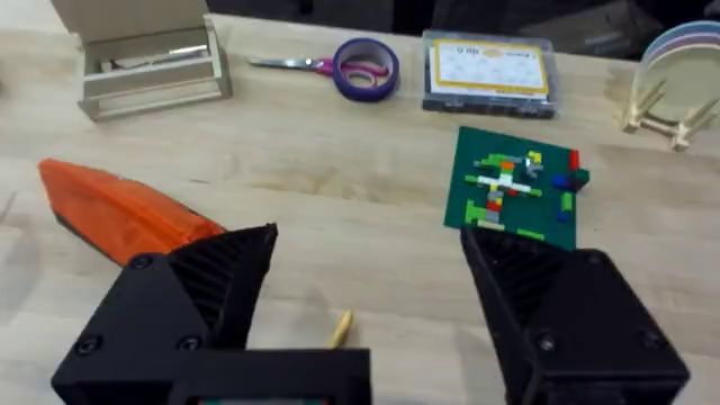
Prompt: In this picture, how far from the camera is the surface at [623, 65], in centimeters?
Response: 65.4cm

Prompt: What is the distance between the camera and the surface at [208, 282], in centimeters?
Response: 13.6cm

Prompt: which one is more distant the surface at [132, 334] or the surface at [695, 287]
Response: the surface at [695, 287]

